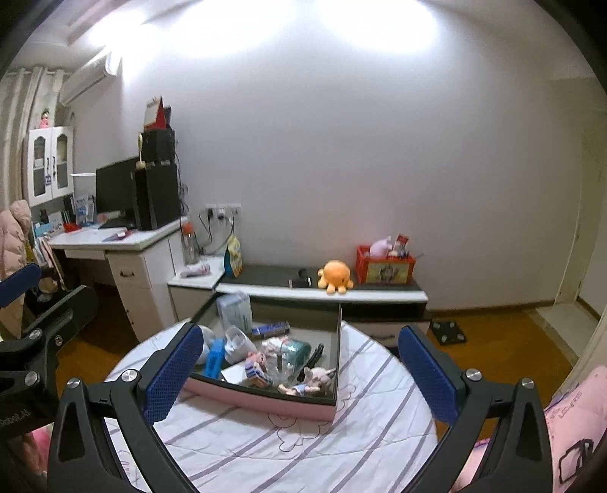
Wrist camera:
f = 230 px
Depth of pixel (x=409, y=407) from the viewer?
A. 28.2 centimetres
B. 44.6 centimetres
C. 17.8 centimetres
A. 28.2 centimetres
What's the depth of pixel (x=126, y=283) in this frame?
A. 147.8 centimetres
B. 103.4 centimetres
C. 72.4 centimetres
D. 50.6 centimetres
B. 103.4 centimetres
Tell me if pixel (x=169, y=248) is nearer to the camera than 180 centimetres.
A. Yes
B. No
A. Yes
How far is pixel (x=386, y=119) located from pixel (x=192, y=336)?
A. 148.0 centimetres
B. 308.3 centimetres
A. 148.0 centimetres
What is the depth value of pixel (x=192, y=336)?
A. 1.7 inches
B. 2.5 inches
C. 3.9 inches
C. 3.9 inches
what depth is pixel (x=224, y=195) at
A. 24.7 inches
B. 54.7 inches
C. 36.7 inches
B. 54.7 inches
